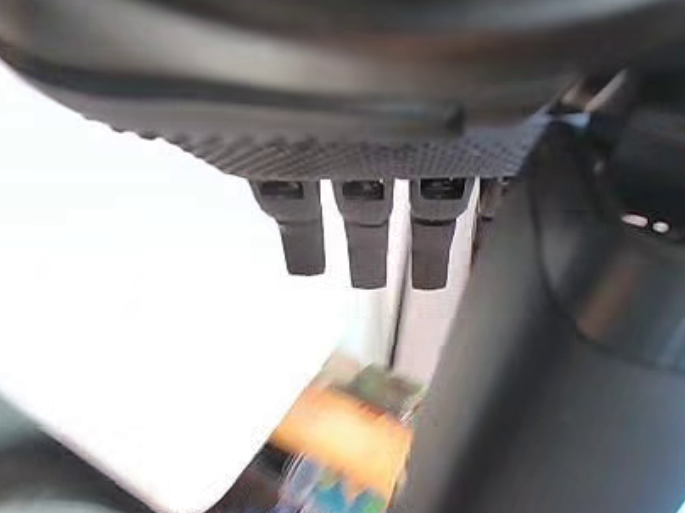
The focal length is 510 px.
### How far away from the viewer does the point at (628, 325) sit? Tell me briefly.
It's 5.4 cm away.

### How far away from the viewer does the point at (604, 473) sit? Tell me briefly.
The point at (604, 473) sits about 6.3 cm away.

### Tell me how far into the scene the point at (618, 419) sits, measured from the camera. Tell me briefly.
Maybe 5.9 cm.

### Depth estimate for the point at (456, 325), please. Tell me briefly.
8.0 cm, roughly.

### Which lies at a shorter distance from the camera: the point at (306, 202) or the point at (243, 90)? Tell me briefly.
Pretty sure it's the point at (243, 90).

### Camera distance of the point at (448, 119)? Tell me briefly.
6.3 cm, roughly.

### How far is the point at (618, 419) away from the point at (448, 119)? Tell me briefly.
About 4.2 cm apart.

